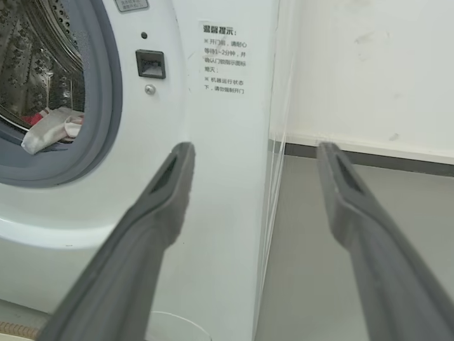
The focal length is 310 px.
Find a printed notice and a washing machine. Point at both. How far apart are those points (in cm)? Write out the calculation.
Printed notice: at (225, 50), depth ≈ 21.2 cm
Washing machine: at (107, 12), depth ≈ 23.5 cm
Gap across the image ≈ 9.9 cm
Depth gap = 23.5 - 21.2 = 2.3 cm
Straight-line distance = √(gap across the image² + depth gap²) = √(9.9² + 2.3²) = 10.2 cm
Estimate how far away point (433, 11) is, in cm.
69.1
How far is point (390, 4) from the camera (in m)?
0.704
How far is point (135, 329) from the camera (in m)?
0.064
